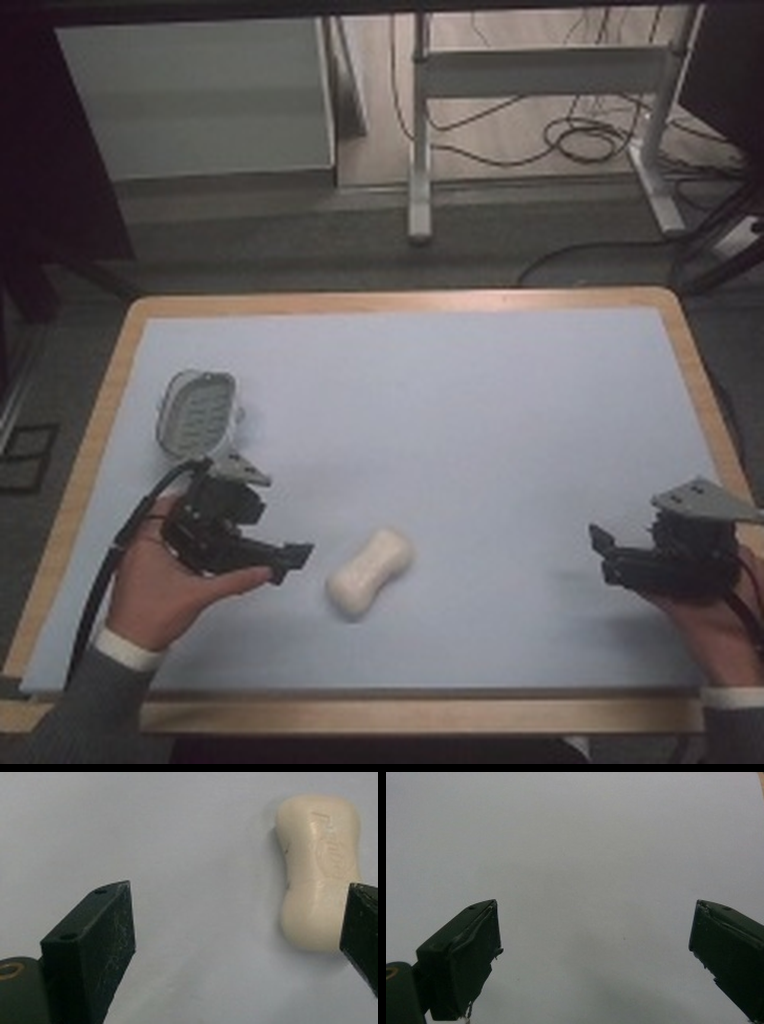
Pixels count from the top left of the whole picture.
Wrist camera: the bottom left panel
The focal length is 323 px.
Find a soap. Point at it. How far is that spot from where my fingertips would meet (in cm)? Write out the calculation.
Where the fingertips would meet: at (232, 897), depth: about 10.8 cm
Soap: at (318, 867), depth: about 17.0 cm
Ahead = object depth - fingertip depth = 17.0 - 10.8 = 6.2 cm
Right of the fingertips: about 4.8 cm
Down from the fingertips: about -1.9 cm
Distance = sqrt(ahead^2 + right^2 + down^2) = sqrt(6.2^2 + 4.8^2 + (-1.9)^2) = 8.1 cm
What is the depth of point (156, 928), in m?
0.183
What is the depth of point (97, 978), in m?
0.080
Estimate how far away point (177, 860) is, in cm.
19.5
